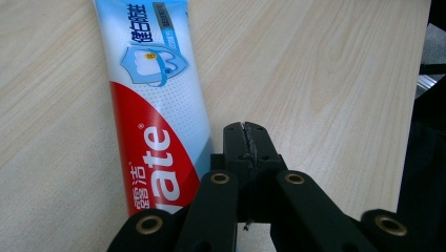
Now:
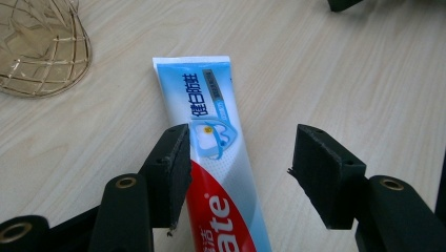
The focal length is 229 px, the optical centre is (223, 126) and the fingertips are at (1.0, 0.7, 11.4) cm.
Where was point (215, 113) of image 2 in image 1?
[162, 41]
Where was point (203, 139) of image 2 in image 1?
[143, 64]
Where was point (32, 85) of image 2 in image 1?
out of view
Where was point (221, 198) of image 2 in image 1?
[160, 130]
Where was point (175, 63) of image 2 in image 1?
out of view
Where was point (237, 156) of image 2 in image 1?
[185, 87]
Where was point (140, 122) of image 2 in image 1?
[72, 56]
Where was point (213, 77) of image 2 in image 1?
[164, 9]
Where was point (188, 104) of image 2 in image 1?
[129, 30]
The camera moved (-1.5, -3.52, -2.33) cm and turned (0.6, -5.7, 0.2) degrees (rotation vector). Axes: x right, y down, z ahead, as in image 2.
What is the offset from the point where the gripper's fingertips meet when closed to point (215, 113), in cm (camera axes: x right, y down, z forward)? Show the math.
Same point in image 1: (162, 41)
Lens distortion: small
With the camera's turn undone = (162, 41) rotated by (-0.6, 5.7, -0.2) degrees = (186, 46)
Shift in y = 46 - 113 = -67 px
Pixels from centre = 46 - 126 = -80 px
Depth = (focal length × move down - pixels from centre × move ahead) / shift = (229 × (-3.52) - (-80) × (-2.33)) / (-67) = (-806.08 - 186.4) / (-67) = -992.48 / (-67) = 14.8 cm
Right of the camera = (x - centre x) × depth / focal length = (215 - 223) × 14.8 / 229 = -0.5 cm
Down from the camera = (y - centre y) × depth / focal length = (113 - 126) × 14.8 / 229 = -0.8 cm
Offset = (right, down, depth) - fingertips = (-0.5, -0.8, 14.8) - (1.0, 0.7, 11.4) = (-1.5, -1.5, 3.4) cm
Is that point where the fingertips would close? no
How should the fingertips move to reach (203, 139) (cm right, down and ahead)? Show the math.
Same point in image 1: (143, 64)
Lens distortion: small
With the camera's turn undone = (143, 64) rotated by (-0.6, 5.7, -0.2) degrees = (168, 69)
Shift in y = 69 - 139 = -70 px
Pixels from centre = 69 - 126 = -57 px
Depth = (focal length × move down - pixels from centre × move ahead) / shift = (229 × (-3.52) - (-57) × (-2.33)) / (-70) = (-806.08 - 132.81) / (-70) = -938.89 / (-70) = 13.4 cm
Right of the camera = (x - centre x) × depth / focal length = (203 - 223) × 13.4 / 229 = -1.2 cm
Down from the camera = (y - centre y) × depth / focal length = (139 - 126) × 13.4 / 229 = 0.8 cm
Offset = (right, down, depth) - fingertips = (-1.2, 0.8, 13.4) - (1.0, 0.7, 11.4) = (-2.2, 0.1, 2.0) cm
Is that point where the fingertips would close? no
